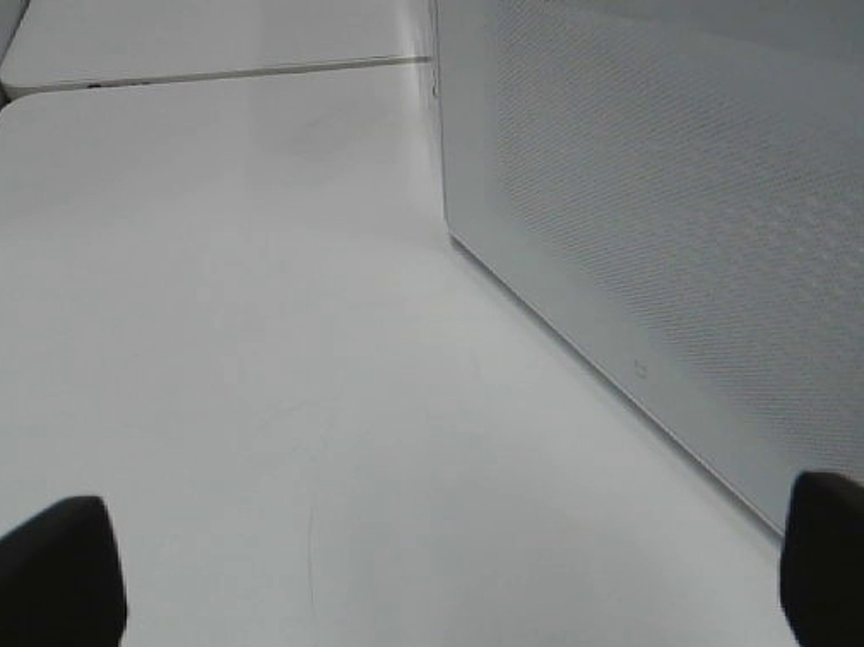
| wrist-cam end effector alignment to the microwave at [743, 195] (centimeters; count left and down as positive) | [-10.9, -2.3] |
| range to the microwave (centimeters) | 31.1 |
